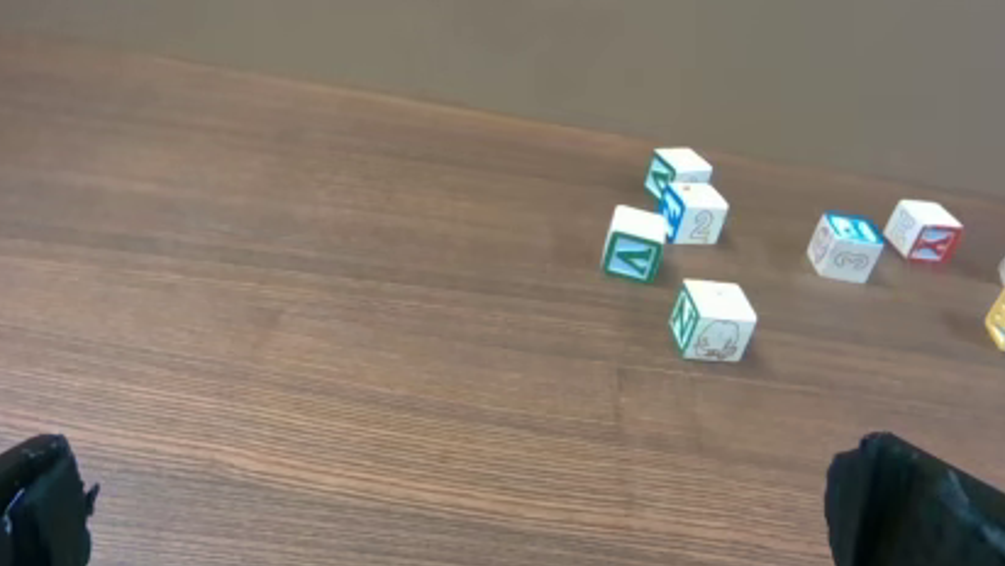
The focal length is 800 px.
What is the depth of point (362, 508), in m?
0.29
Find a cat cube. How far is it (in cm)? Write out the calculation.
Pixel: (715, 315)
Edges: (672, 320), (754, 320)
Size in pixels = 754 − 672 = 82 px
True size ≈ 4.0 cm
Depth = focal length × true size ÷ size in pixels = 800 × 4.0 ÷ 82 = 39.0 cm
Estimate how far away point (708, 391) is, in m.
0.38
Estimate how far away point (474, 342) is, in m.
0.38
